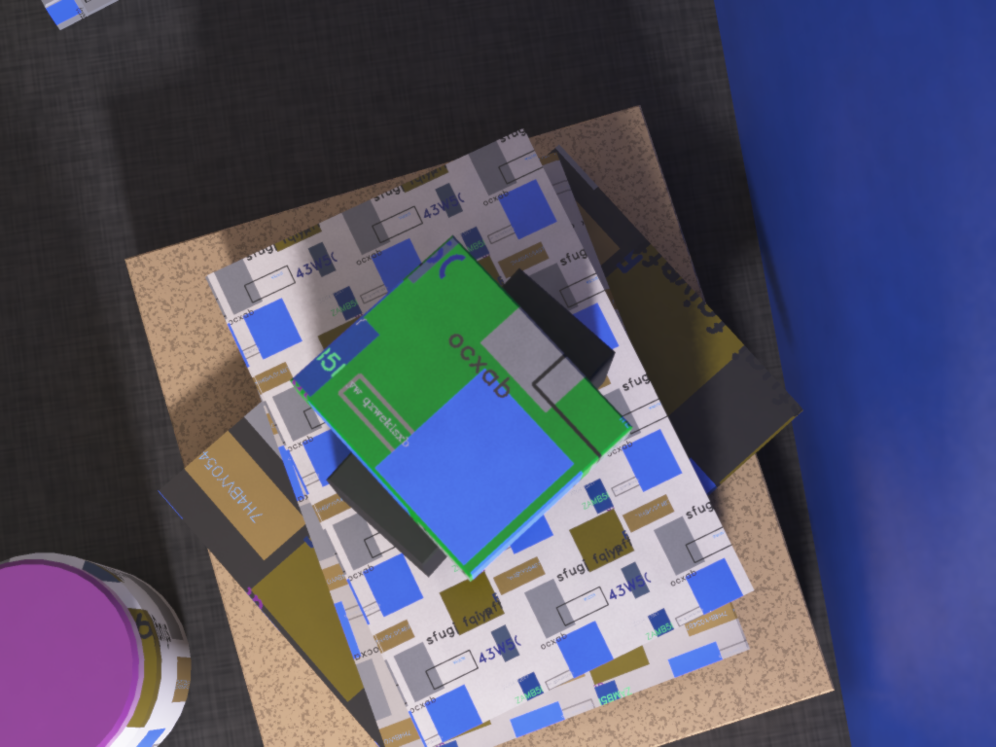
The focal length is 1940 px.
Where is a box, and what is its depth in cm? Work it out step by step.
Pixel: (461, 407)
Edge pixels: (371, 308), (552, 505)
Size in pixels = √((552 − 371)² + (505 − 308)²) = 268 px
Actual size ≈ 8.7 cm
Distance from the camera = focal length × actual size / size in pixels = 1940 × 8.7 / 268 = 63.0 cm
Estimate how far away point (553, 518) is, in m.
0.716
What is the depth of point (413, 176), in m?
0.816
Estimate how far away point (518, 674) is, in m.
0.707
